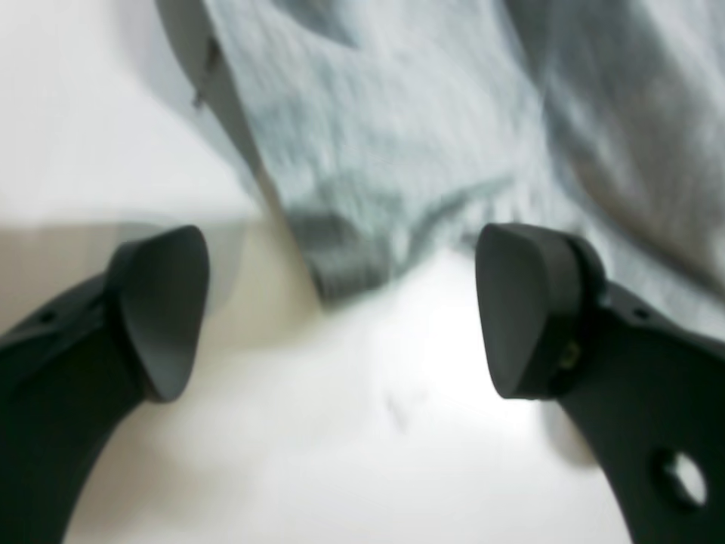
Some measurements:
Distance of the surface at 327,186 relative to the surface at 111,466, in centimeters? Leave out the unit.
10.4
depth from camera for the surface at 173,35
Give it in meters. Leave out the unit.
0.127
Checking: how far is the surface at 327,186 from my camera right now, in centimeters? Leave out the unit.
13.6
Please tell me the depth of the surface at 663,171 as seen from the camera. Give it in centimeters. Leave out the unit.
18.2
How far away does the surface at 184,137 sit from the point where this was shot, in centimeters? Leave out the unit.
12.6
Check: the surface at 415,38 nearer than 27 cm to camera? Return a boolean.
true
